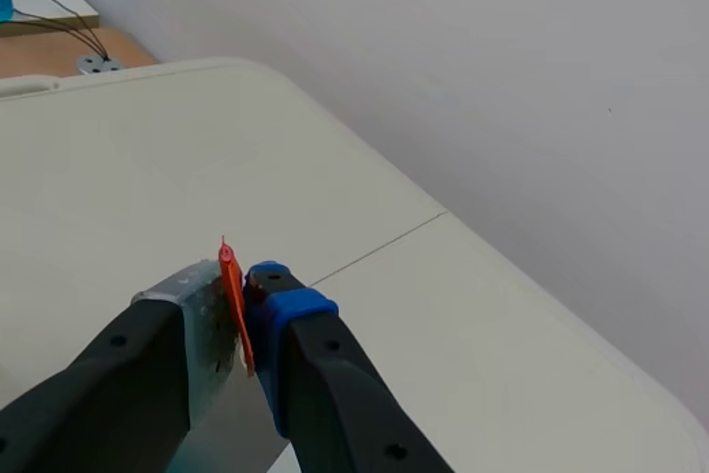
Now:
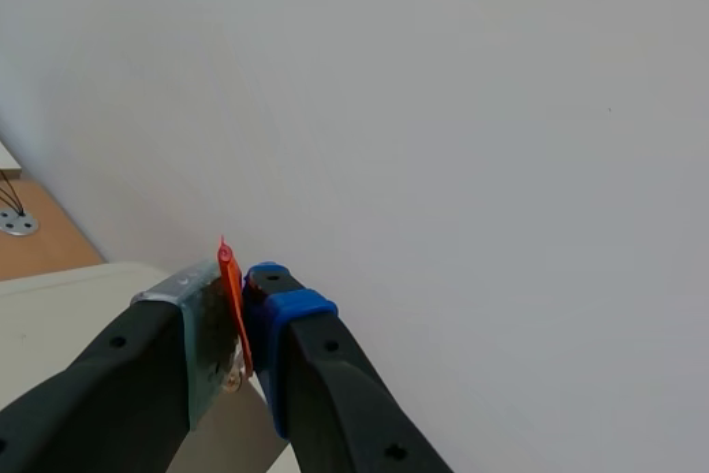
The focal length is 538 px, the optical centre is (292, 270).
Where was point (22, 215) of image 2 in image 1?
[107, 60]
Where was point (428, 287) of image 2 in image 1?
[611, 29]
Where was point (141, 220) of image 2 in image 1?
[232, 39]
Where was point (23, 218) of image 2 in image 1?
[109, 62]
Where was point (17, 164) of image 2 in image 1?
[93, 11]
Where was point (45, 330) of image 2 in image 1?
[144, 119]
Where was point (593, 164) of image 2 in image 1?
out of view
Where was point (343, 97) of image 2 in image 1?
out of view
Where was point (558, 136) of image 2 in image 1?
out of view
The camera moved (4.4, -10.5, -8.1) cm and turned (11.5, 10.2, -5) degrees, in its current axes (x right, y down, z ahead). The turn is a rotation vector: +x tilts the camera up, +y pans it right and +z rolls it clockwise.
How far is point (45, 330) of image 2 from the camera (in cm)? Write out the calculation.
Match in image 1: (144, 119)
Lens distortion: small
Corrected for the turn = (144, 119) rotated by (-11.5, -10.2, 5) degrees = (52, 208)
Parallax in y = 208 − 330 = -122 px
Pixels from centre = 208 − 270 = -62 px
Depth = (focal length × move down − pixels from centre × move ahead) ÷ parallax = (538 × (-10.5) − (-62) × (-8.1)) ÷ (-122) = (-5649 − 502.2) ÷ (-122) = -6151.2 ÷ (-122) = 50.4 cm
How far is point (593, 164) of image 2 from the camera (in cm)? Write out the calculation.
Match in image 1: out of view, so can't triangulate
Depth ≈ 48.4 cm
